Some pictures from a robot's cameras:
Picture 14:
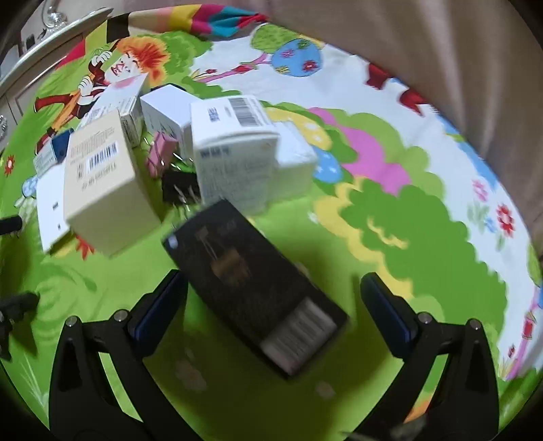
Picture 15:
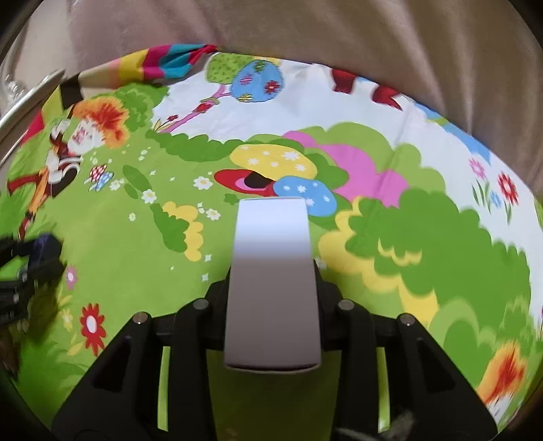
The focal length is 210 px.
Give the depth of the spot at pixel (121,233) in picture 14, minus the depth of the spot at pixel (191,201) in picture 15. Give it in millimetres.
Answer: -61 mm.
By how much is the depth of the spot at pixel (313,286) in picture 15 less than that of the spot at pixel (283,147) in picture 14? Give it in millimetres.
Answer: 43 mm.
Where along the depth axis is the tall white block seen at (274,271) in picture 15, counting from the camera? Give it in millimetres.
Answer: About 86 mm.
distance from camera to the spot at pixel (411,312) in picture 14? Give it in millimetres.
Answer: About 68 mm.
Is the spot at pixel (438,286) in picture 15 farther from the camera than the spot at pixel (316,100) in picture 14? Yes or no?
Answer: No.
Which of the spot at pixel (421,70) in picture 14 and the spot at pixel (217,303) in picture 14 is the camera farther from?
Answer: The spot at pixel (421,70) in picture 14.
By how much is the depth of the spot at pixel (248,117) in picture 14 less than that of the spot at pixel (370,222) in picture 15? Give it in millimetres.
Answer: 62 mm.
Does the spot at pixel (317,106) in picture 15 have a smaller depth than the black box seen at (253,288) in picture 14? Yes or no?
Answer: No.
